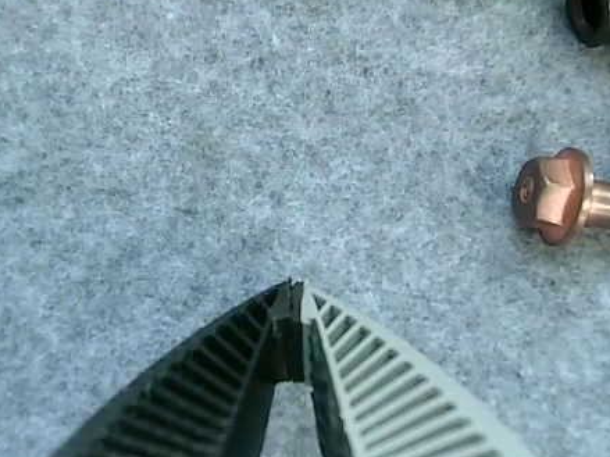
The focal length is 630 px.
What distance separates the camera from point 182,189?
135 mm

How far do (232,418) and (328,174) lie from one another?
0.061m

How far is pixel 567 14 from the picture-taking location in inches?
5.37

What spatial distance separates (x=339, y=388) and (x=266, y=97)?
6.8 cm

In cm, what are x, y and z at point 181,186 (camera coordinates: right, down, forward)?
(-2.6, -0.9, 13.5)

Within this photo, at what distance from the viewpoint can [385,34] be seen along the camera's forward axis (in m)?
0.136

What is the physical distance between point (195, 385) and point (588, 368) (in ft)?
0.279

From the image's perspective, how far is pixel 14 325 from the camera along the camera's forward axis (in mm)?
134

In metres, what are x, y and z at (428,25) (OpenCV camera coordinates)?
(0.027, -0.045, 0.137)

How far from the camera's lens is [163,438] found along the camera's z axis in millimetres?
87

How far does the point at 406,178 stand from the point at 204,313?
0.052 m

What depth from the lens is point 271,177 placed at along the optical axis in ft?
0.444

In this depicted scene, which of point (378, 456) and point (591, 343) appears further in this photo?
point (591, 343)

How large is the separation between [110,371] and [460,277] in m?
0.076

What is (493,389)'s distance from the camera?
0.438 ft

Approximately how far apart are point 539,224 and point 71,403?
4.02 inches

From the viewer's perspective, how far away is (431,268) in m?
0.134

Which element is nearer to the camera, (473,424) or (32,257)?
(473,424)

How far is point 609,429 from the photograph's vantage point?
133 millimetres

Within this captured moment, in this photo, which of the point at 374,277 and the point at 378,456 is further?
the point at 374,277

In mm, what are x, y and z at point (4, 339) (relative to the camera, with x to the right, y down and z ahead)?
(-62, 23, 134)
